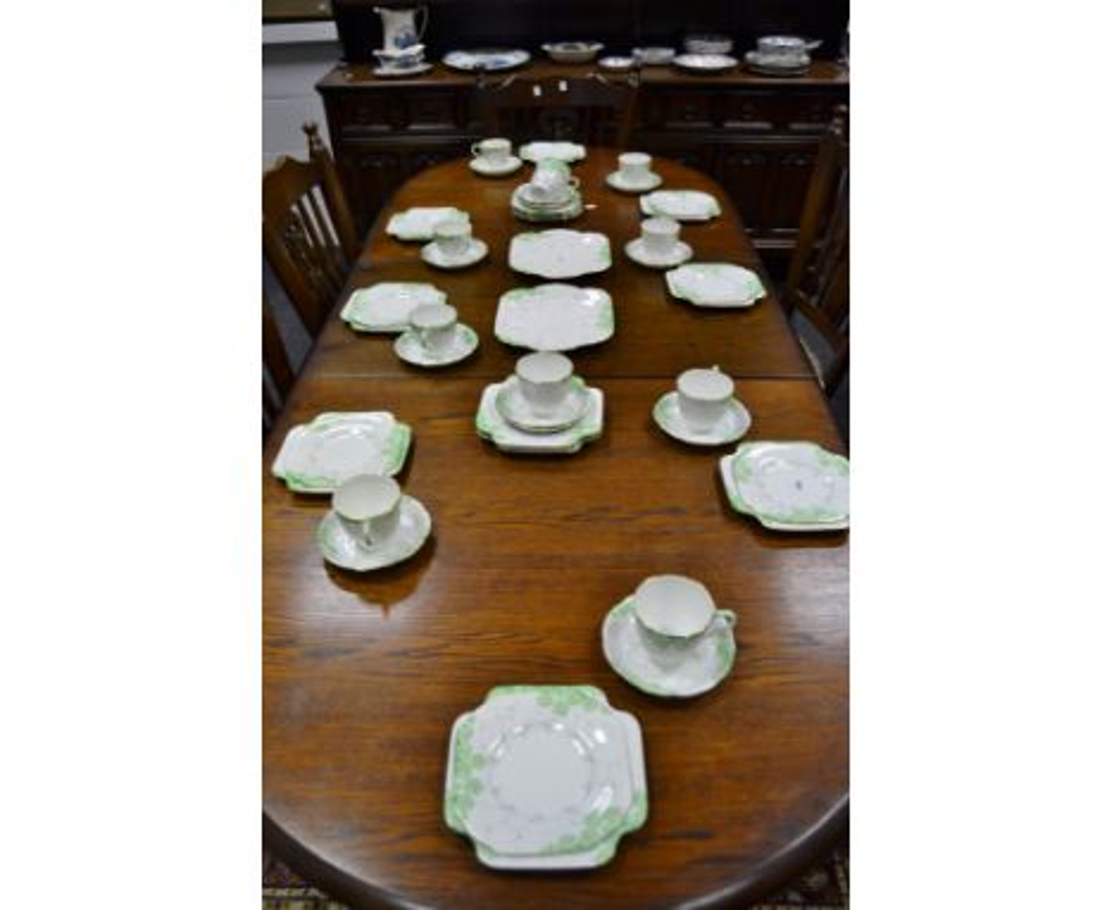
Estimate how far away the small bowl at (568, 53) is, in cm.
264.8
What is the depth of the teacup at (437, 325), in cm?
113.7
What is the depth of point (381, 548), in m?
0.81
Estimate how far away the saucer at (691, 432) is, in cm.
99.2
